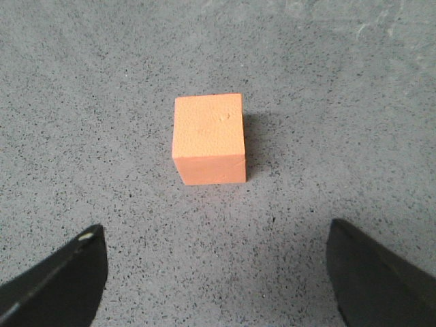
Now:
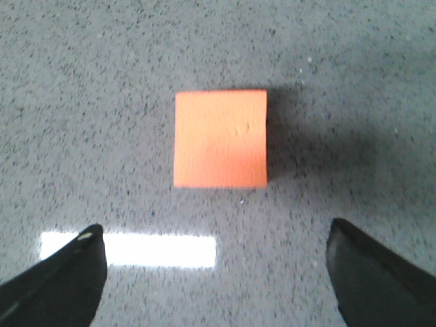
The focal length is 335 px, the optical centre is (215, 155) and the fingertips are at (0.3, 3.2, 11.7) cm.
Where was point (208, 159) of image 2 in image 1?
[198, 138]
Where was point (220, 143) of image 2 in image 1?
[208, 127]
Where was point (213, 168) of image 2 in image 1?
[203, 143]
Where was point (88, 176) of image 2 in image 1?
[97, 184]
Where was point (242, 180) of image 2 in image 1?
[226, 149]
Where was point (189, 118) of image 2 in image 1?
[184, 112]
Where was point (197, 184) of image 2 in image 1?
[190, 154]
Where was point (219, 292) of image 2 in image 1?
[210, 278]
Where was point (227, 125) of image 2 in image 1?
[213, 115]
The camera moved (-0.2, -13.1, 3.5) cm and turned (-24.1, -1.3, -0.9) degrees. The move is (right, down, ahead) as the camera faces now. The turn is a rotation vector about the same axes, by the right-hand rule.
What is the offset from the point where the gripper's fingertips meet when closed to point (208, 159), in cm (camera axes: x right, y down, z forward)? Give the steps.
In image 1: (198, 138)
Lens distortion: small
With the camera's turn undone = (198, 138) rotated by (24.1, 1.3, 0.9) degrees = (206, -16)
Parallax in y = -16 - 159 = -175 px
Pixels from centre = -16 - 155 = -171 px
Depth = (focal length × move down - pixels from centre × move ahead) / parallax = (335 × (-13.1) - (-171) × 3.5) / (-175) = (-4388.5 - (-598.5)) / (-175) = -3790 / (-175) = 21.7 cm
Right of the camera = (x - centre x) × depth / focal length = (208 - 215) × 21.7 / 335 = -0.5 cm
Down from the camera = (y - centre y) × depth / focal length = (159 - 155) × 21.7 / 335 = 0.3 cm
Offset = (right, down, depth) - fingertips = (-0.5, 0.3, 21.7) - (0.3, 3.2, 11.7) = (-0.8, -2.9, 10.0) cm
Between the fingers? no
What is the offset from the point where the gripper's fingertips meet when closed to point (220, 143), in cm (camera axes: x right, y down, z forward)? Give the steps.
In image 1: (208, 127)
Lens distortion: small
With the camera's turn undone = (208, 127) rotated by (24.1, 1.3, 0.9) degrees = (217, -30)
Parallax in y = -30 - 143 = -173 px
Pixels from centre = -30 - 155 = -185 px
Depth = (focal length × move down - pixels from centre × move ahead) / parallax = (335 × (-13.1) - (-185) × 3.5) / (-173) = (-4388.5 - (-647.5)) / (-173) = -3741 / (-173) = 21.6 cm
Right of the camera = (x - centre x) × depth / focal length = (220 - 215) × 21.6 / 335 = 0.3 cm
Down from the camera = (y - centre y) × depth / focal length = (143 - 155) × 21.6 / 335 = -0.8 cm
Offset = (right, down, depth) - fingertips = (0.3, -0.8, 21.6) - (0.3, 3.2, 11.7) = (0.0, -4.0, 9.9) cm
Between the fingers? no
